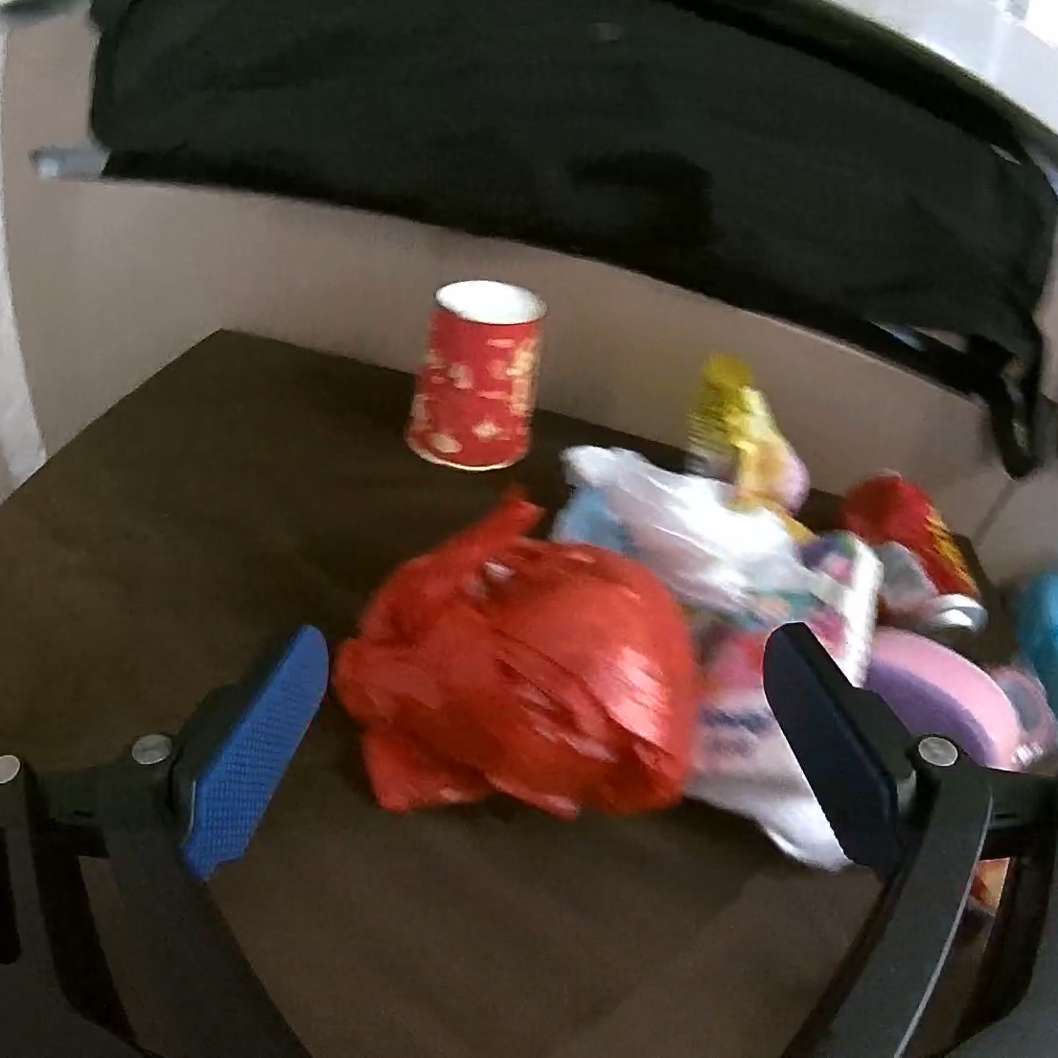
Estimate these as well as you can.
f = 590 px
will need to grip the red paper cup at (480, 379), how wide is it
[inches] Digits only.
2.3
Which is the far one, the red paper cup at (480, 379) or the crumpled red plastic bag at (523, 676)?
red paper cup
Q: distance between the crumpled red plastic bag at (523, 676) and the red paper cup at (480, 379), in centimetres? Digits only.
17.1
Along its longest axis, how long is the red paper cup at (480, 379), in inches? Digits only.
3.9
